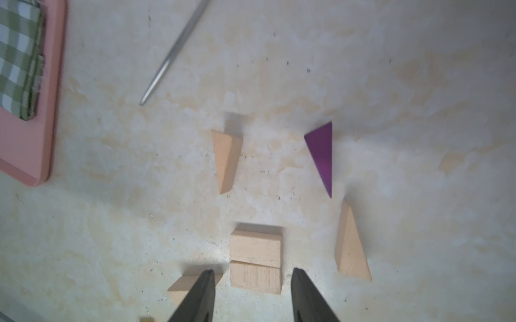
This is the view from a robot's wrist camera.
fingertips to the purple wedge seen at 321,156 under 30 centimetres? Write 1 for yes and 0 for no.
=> 1
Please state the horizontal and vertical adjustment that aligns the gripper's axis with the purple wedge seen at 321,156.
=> 5.8 centimetres to the right and 2.3 centimetres up
